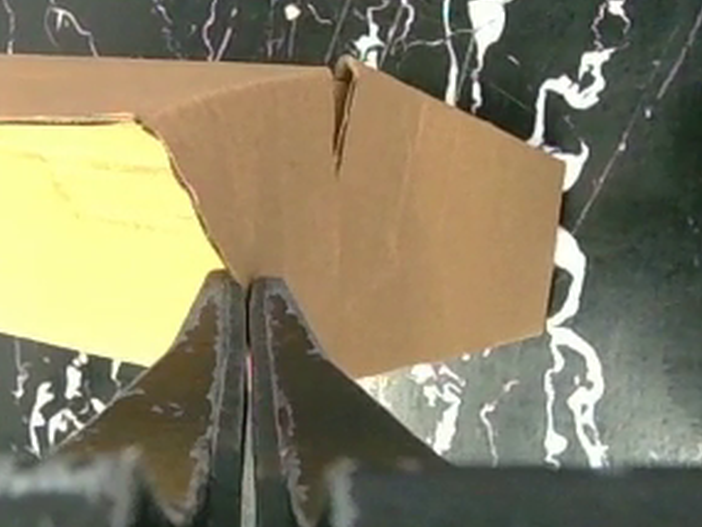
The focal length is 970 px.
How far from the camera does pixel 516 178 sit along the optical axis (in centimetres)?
28.0

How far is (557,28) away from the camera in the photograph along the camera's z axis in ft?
1.140

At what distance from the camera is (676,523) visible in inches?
1.37

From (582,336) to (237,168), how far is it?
0.239 m

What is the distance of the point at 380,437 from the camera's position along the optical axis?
0.087 m

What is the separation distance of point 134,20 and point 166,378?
1.117 feet

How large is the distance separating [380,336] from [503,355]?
171mm

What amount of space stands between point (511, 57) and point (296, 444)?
291 mm

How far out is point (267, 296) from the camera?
13.2 cm

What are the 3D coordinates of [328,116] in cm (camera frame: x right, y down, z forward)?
(-0.4, -2.5, 16.4)

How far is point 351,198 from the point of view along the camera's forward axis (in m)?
0.175

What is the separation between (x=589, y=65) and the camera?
344 millimetres

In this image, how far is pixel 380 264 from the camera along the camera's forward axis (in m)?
0.194

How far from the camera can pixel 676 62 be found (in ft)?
1.097

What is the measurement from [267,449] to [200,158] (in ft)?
0.179

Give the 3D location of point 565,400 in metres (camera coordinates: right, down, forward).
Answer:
(0.075, 0.048, 0.357)

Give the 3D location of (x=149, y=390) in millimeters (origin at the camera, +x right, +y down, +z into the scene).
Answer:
(-20, 13, 97)

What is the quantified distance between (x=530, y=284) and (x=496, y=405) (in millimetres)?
70
